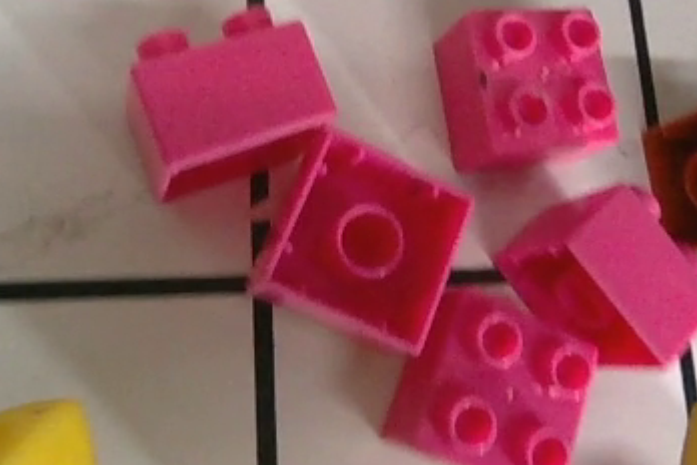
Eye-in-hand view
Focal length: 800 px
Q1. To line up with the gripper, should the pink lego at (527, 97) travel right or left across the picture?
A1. Left.

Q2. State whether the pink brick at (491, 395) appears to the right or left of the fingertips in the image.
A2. Right.

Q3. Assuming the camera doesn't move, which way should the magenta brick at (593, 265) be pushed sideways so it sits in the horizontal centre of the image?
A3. Left.

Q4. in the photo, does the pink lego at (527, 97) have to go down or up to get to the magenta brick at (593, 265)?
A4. Down.

